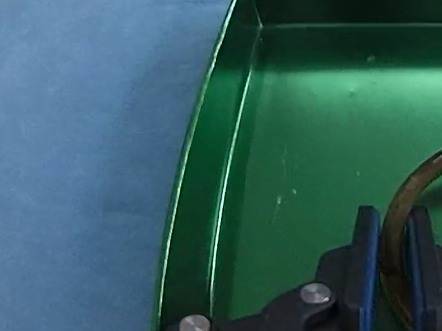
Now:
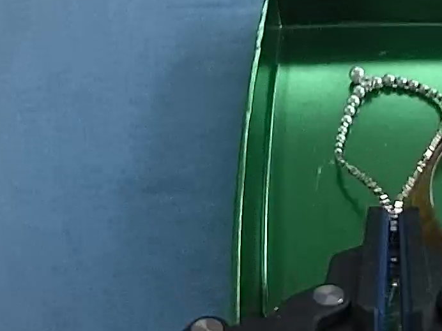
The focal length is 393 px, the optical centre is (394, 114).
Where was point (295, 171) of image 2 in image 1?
[255, 199]
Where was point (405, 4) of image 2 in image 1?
[402, 1]
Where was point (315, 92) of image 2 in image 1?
[290, 102]
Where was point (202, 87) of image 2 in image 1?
[171, 95]
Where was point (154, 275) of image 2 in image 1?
[107, 299]
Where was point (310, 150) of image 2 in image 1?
[274, 174]
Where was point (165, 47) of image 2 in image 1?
[143, 48]
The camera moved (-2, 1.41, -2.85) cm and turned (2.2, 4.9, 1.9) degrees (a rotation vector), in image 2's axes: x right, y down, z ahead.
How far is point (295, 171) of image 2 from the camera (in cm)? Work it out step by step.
In image 1: (255, 199)
Lens distortion: too large to triangulate
Depth ≈ 15.6 cm
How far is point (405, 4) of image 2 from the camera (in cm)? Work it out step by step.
In image 1: (402, 1)
Lens distortion: small
Without the rotation = (402, 1) rotated by (-2.2, -4.9, -1.9) degrees = (365, 17)
Disparity in x = 365 − 405 = -40 px
Pixels from centre = 365 − 394 = -29 px
Depth = (focal length × move right − pixels from centre × move ahead) / disparity = (393 × (-2) − (-29) × (-2.85)) / (-40) = (-786 − 82.65) / (-40) = -868.65 / (-40) = 21.7 cm
